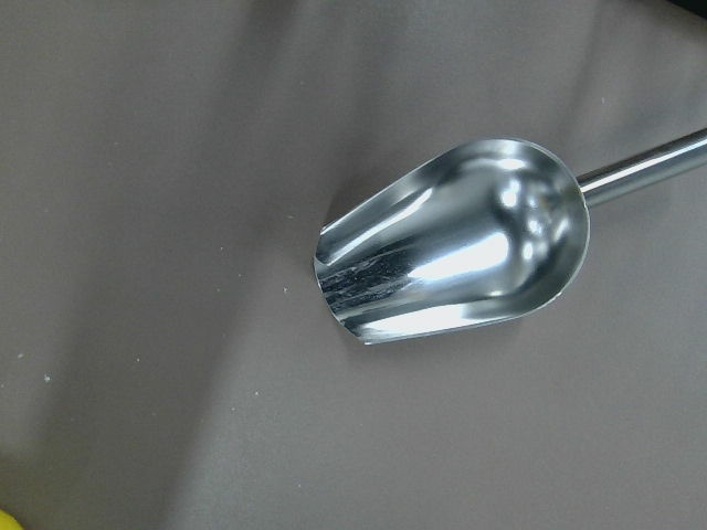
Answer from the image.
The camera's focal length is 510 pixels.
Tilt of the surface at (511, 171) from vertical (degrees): 54 deg
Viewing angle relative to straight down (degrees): 5 deg
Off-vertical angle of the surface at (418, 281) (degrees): 82 deg
